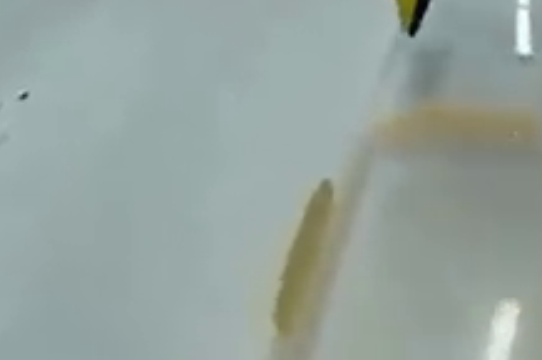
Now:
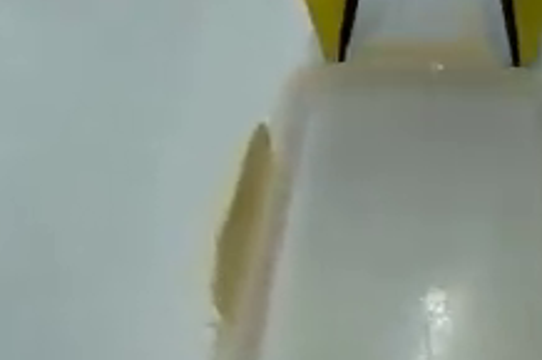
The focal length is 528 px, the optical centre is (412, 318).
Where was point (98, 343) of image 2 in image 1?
[173, 339]
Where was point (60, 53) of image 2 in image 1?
[152, 65]
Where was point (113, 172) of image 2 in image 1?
[198, 188]
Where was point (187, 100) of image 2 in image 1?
[270, 130]
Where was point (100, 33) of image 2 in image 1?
[191, 51]
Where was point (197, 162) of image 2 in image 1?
[275, 190]
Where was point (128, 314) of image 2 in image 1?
[203, 317]
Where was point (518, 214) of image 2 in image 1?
out of view
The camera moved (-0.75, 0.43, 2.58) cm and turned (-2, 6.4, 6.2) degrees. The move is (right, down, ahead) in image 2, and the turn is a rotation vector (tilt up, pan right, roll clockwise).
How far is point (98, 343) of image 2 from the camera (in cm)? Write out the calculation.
In image 1: (173, 339)
Lens distortion: too large to triangulate
Estimated depth ≈ 15.2 cm
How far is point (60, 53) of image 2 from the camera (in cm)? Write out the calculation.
In image 1: (152, 65)
Lens distortion: too large to triangulate
Estimated depth ≈ 23.5 cm
